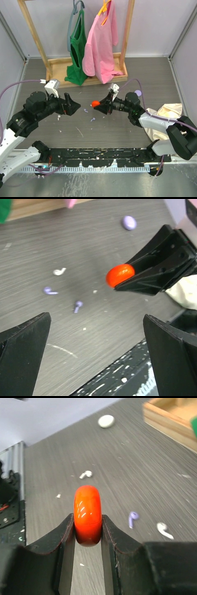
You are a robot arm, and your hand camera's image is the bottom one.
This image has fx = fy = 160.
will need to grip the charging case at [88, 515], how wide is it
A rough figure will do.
It measures about 2 centimeters.
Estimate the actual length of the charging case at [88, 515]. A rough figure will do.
About 5 centimeters, I think.
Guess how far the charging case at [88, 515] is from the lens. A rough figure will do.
About 11 centimeters.
